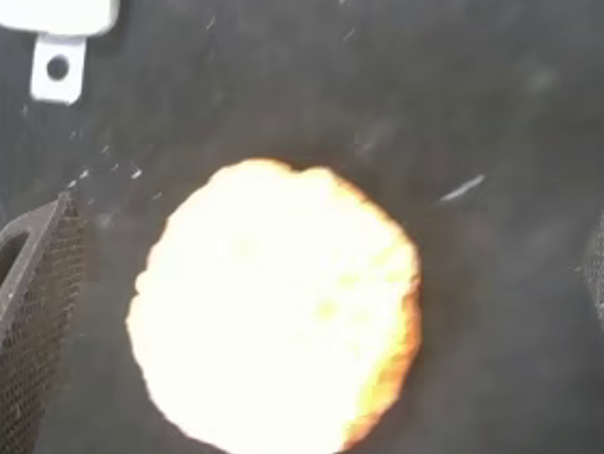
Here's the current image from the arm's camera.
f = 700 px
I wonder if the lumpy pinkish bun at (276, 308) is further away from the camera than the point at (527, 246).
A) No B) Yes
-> A
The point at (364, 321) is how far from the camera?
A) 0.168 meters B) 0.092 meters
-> A
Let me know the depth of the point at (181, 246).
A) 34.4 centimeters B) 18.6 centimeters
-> B
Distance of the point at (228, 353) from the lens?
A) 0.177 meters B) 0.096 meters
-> A
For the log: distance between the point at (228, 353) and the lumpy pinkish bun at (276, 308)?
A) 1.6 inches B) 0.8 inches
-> B
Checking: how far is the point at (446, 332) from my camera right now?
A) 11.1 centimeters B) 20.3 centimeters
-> B
